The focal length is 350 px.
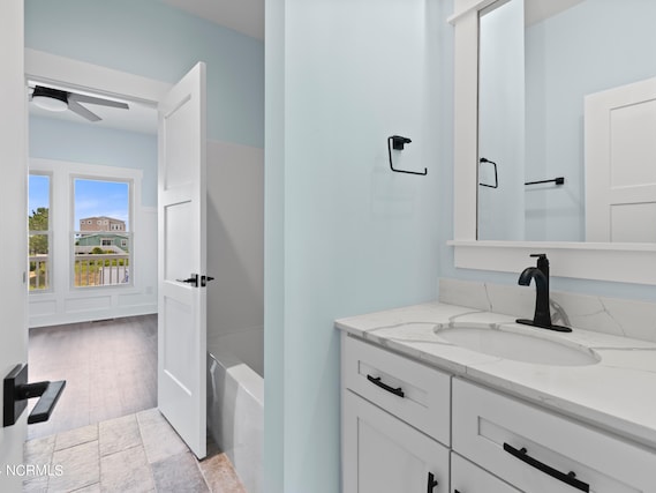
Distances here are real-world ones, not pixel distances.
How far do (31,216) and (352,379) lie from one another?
212 inches

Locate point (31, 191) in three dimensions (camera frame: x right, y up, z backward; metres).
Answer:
(-3.92, 0.73, -4.59)

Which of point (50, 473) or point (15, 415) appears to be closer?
point (15, 415)

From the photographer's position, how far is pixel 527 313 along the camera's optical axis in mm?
1224

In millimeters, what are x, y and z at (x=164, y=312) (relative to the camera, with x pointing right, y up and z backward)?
(-1059, -426, -2242)

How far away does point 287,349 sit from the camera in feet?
3.74

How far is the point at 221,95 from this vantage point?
8.28 feet

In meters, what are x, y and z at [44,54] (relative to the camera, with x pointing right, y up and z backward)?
(-1.53, 1.03, -1.87)

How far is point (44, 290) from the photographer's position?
15.4ft

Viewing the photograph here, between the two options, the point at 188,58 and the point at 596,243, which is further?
the point at 188,58

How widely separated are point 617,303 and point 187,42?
277cm

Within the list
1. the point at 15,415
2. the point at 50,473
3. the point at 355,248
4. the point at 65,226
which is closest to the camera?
the point at 15,415

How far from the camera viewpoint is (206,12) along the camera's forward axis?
2399 mm

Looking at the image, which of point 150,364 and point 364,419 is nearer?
point 364,419

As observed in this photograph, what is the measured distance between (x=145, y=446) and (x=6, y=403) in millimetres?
1760

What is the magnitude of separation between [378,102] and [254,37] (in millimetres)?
1891

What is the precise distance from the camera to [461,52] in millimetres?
1430

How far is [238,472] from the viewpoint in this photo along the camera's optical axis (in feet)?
5.57

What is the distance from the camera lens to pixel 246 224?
258 cm

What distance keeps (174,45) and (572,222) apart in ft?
8.31

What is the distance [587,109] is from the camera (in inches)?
45.4

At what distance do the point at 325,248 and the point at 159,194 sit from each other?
1.61 m

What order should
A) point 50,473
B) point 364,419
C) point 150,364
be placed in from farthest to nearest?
point 150,364, point 50,473, point 364,419
